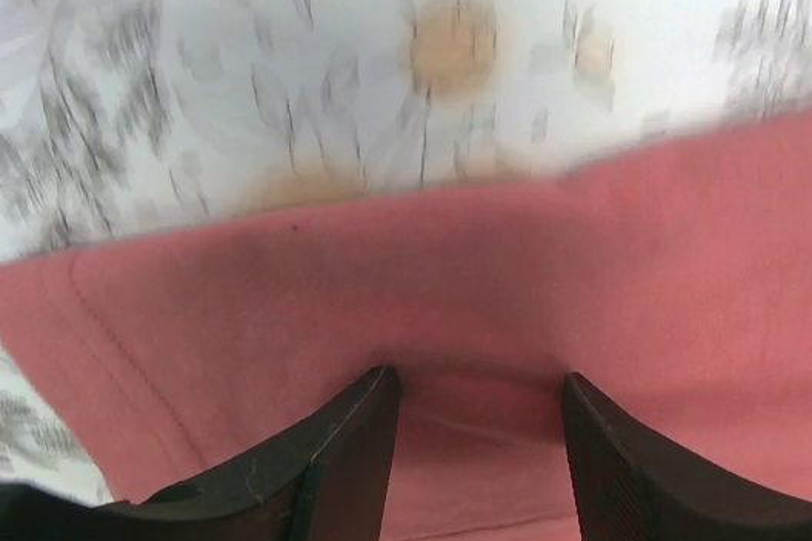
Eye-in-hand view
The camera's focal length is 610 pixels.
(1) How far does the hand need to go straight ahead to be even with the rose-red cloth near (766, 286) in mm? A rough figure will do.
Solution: 9
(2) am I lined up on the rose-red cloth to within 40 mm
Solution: No.
